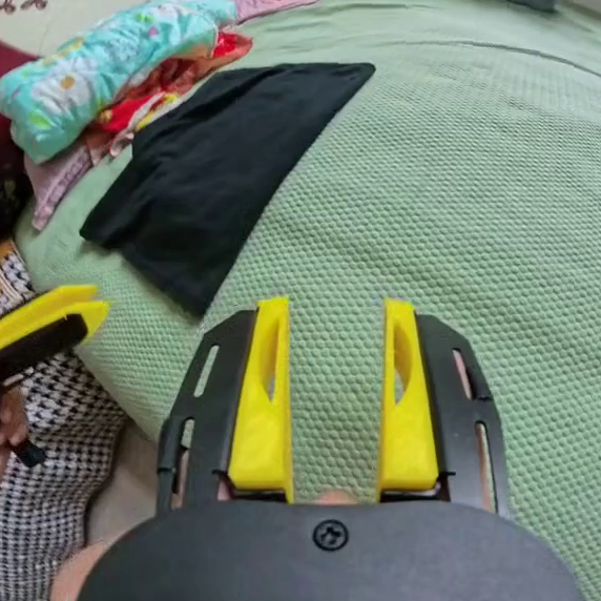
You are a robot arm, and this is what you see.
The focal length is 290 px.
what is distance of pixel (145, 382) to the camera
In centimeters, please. 22.5
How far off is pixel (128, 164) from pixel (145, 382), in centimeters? 28.6
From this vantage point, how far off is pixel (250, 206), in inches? 9.6
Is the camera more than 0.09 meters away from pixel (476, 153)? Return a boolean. true
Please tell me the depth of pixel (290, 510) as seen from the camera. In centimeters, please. 4.7
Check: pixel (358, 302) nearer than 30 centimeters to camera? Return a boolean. true
